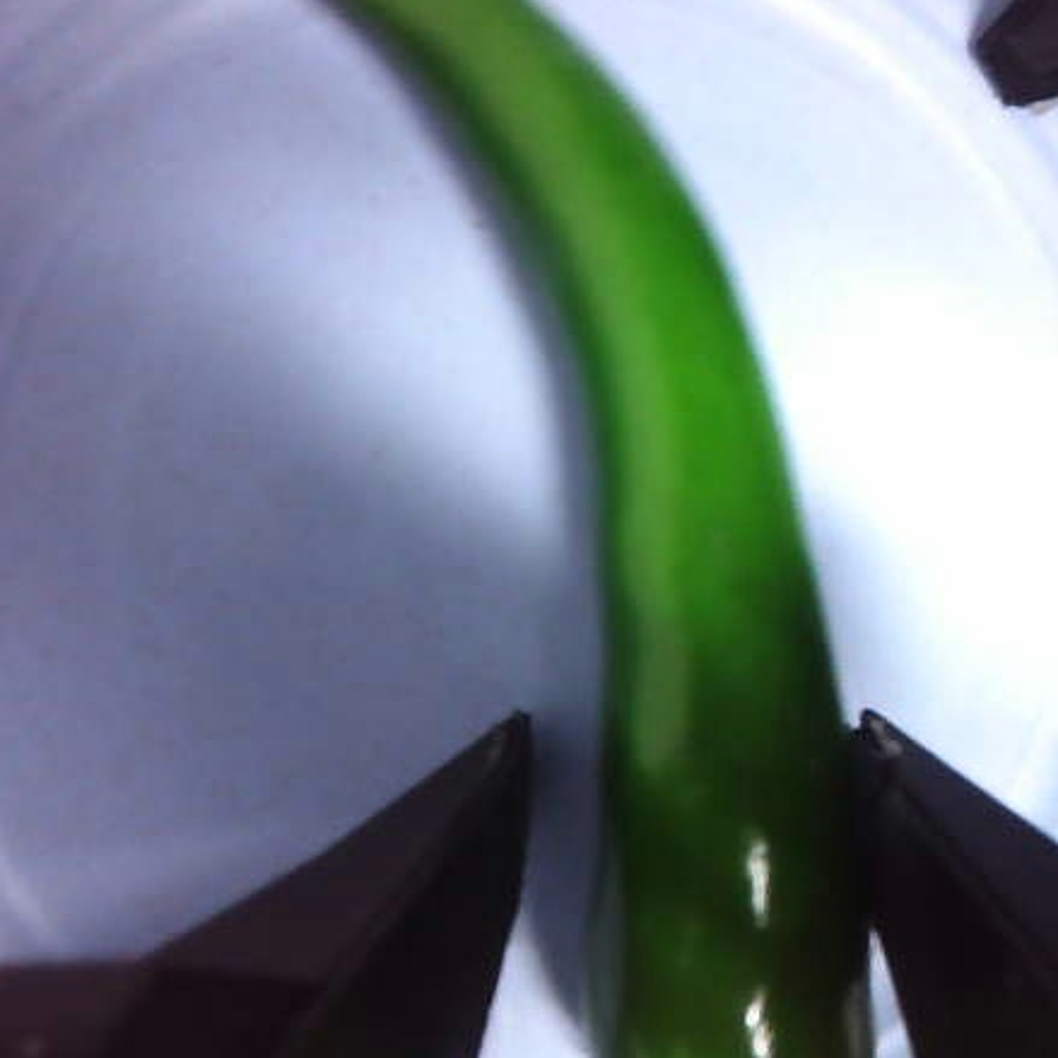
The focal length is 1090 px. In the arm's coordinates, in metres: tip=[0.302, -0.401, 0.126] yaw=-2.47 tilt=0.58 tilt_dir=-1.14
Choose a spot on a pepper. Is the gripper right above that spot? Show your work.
Pepper: pixel (731, 931)
Spot straight below the gripper: (692, 750)
Offset right in the picture ≈ 0.002 m
Offset up in the picture ≈ -0.020 m
Picture right, in the arm's axes = (cos(yaw), sin(yaw)) = (cos(-2.47), sin(-2.47)) = (-0.783, -0.622)
Picture up, in the arm's axes = (-sin(yaw), cos(yaw)) = (0.622, -0.783)
Move = offset right * picture right + offset up * picture up = 0.002 * (-0.783, -0.622) + (-0.020) * (0.622, -0.783) = (-0.014, 0.014) m
Goal = tip + move = (0.302, -0.401) + (-0.014, 0.014) = (0.288, -0.387) m
Length of the move = sqrt((-0.014)^2 + 0.014^2) = 0.01980 m
Lined up (within 0.02 m)? 0.01980 < 0.02, so yes
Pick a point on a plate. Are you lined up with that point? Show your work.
Plate: pixel (254, 485)
Spot straight below the gripper: (692, 750)
Offset right in the picture ≈ -0.057 m
Offset up in the picture ≈ 0.035 m
Picture right, in the arm's axes = (cos(yaw), sin(yaw)) = (cos(-2.47), sin(-2.47)) = (-0.783, -0.622)
Picture up, in the arm's axes = (-sin(yaw), cos(yaw)) = (0.622, -0.783)
Move = offset right * picture right + offset up * picture up = -0.057 * (-0.783, -0.622) + 0.035 * (0.622, -0.783) = (0.066, 0.008) m
Goal = tip + move = (0.302, -0.401) + (0.066, 0.008) = (0.368, -0.393) m
Length of the move = sqrt(0.066^2 + 0.008^2) = 0.066 m
Lined up (within 0.02 m)? 0.066 >= 0.02, so no
